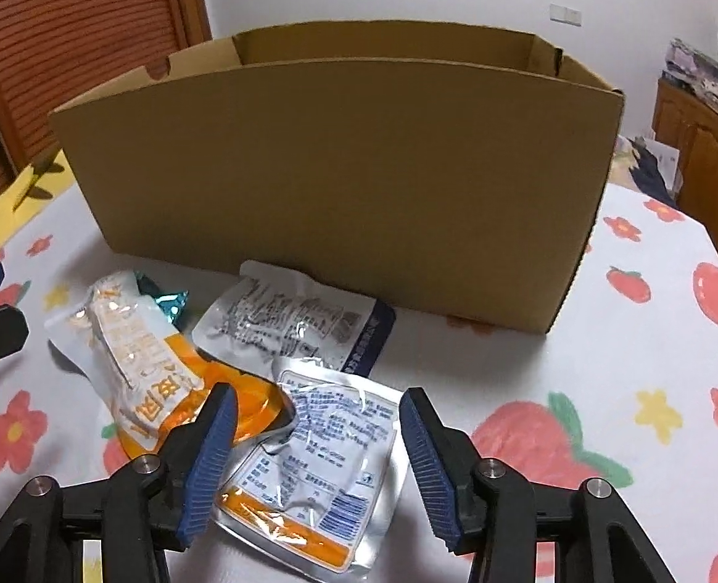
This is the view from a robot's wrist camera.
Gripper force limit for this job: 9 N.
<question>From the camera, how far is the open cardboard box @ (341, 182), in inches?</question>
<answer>5.9 in</answer>
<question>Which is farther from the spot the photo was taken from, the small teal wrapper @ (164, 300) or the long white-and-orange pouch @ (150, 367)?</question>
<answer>the small teal wrapper</answer>
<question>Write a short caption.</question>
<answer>A black gripper reaches toward shiny snack packets in front of a cardboard box on a fruit-print tablecloth.</answer>
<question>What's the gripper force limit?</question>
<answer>9 N.</answer>
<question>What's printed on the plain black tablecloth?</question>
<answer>It's white, with strawberries and flowers.</answer>
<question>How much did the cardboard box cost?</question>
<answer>The photo can't show what the box cost.</answer>
